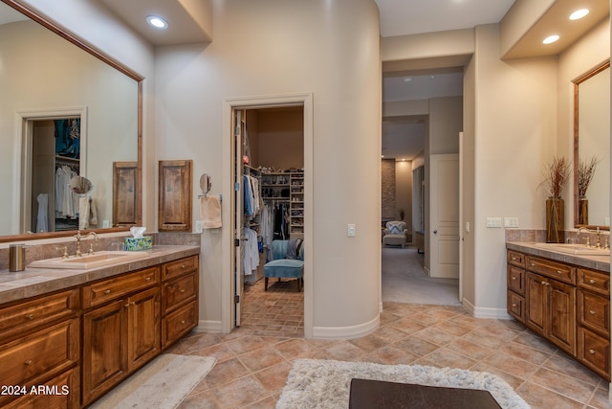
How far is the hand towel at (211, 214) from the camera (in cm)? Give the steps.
Edges: (210, 195), (211, 229)
Real size: about 36.4 cm
Size in pixels = sqrt((211 - 210)^2 + (229 - 195)^2) = 34 px
Focal length: about 280 px
Distance = focal length * real size / size in pixels = 280 * 36.4 / 34 = 299.8 cm
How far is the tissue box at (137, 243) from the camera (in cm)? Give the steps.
Edges: (123, 244), (152, 243)
Real size: about 28.5 cm
Size in pixels = sqrt((152 - 123)^2 + (244 - 243)^2) = 29 px
Distance = focal length * real size / size in pixels = 280 * 28.5 / 29 = 275.2 cm
